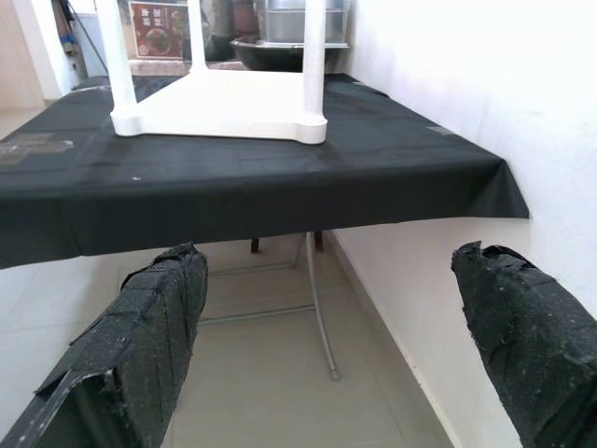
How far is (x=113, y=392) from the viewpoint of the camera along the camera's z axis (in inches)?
2.37

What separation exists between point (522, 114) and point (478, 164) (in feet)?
0.338

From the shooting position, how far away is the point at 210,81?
0.959 m

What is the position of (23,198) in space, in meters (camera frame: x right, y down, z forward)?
(-0.329, -0.026, 0.456)

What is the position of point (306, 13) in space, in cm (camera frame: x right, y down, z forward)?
(1.3, -29.9, 55.0)

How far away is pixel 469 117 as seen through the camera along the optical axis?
2.286ft

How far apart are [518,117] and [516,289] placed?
0.615 m

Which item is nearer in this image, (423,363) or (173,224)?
(173,224)

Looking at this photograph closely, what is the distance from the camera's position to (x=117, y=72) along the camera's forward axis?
0.622 metres

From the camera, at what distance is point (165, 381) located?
0.077 meters

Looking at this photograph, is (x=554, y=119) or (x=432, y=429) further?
(x=432, y=429)

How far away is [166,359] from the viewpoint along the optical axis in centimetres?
7.8

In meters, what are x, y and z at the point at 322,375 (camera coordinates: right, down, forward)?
(0.065, 0.417, 1.017)

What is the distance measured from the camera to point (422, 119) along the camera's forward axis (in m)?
0.807

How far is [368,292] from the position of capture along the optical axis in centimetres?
121.8

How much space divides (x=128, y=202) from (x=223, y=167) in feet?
0.441

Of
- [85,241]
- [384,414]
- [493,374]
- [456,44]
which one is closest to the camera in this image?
[493,374]

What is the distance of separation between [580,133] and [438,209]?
8.05 inches

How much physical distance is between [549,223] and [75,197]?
25.35 inches

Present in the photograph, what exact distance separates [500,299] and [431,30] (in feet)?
2.809

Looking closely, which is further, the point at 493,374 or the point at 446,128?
the point at 446,128

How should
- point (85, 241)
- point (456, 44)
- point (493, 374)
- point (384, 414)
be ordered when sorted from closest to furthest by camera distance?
point (493, 374), point (85, 241), point (456, 44), point (384, 414)

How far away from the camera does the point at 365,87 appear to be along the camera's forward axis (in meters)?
1.073
